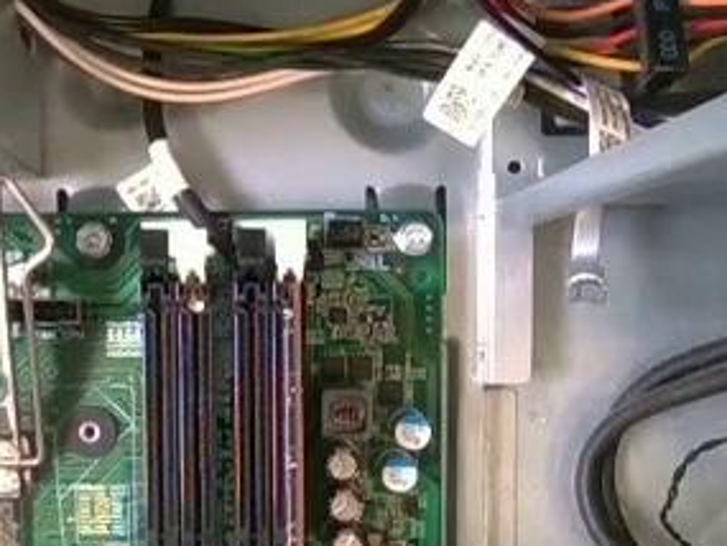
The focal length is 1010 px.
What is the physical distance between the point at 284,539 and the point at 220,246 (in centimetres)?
6.7

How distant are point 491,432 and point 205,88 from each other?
0.347 ft

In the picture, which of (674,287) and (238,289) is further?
(674,287)

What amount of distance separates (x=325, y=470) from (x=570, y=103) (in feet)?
0.32

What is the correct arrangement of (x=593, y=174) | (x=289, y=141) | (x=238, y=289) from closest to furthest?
(x=593, y=174) < (x=238, y=289) < (x=289, y=141)

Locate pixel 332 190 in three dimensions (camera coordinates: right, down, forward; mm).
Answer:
(-8, -19, 242)

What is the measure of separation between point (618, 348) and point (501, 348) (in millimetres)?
33

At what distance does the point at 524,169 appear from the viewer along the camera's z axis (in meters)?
0.24

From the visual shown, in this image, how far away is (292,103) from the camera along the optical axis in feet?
0.79

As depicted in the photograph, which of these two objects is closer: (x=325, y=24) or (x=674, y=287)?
(x=325, y=24)

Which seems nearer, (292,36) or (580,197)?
(580,197)

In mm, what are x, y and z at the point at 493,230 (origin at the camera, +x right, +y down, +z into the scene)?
(29, -9, 240)

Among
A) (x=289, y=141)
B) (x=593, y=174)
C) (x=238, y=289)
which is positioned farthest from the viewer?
(x=289, y=141)

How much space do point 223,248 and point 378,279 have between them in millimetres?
36

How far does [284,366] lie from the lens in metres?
0.21

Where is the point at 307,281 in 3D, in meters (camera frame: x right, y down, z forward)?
(-0.013, 0.002, 0.230)

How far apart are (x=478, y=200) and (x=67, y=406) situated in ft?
0.35

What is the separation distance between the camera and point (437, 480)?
9.15 inches

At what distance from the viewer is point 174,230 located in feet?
0.70

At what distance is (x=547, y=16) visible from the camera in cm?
21.3

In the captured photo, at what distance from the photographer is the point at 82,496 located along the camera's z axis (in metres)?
0.22

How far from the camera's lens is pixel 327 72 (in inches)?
9.32

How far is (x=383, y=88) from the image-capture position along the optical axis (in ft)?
0.81
